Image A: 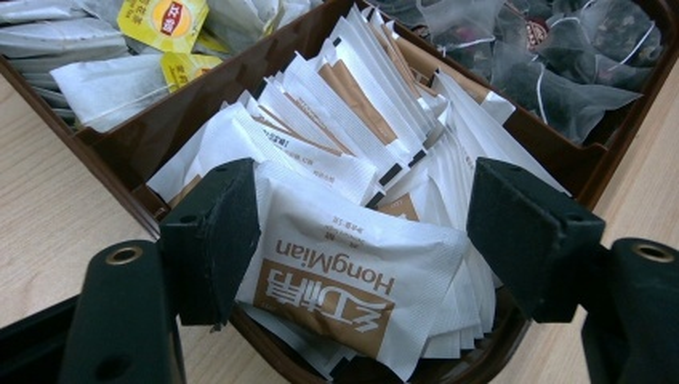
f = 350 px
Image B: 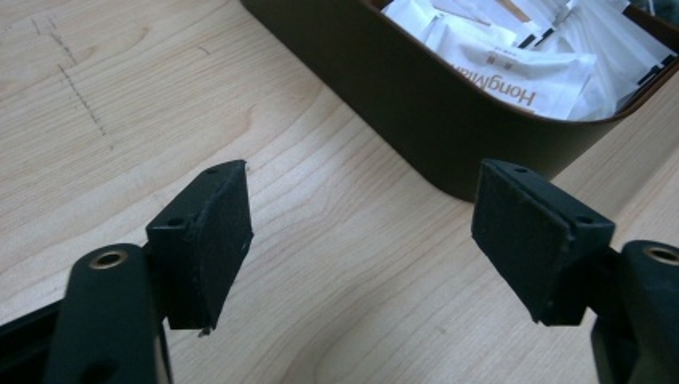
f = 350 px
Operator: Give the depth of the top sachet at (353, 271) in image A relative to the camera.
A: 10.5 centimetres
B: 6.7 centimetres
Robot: A: 10.5 centimetres
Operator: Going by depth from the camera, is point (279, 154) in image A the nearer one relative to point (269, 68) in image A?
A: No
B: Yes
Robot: B: Yes
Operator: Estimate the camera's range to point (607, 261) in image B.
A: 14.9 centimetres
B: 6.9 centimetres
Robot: B: 6.9 centimetres
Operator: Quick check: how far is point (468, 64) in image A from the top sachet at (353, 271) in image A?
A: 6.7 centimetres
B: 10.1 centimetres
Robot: B: 10.1 centimetres
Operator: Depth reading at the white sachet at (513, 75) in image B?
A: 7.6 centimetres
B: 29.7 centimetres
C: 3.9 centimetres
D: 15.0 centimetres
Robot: D: 15.0 centimetres
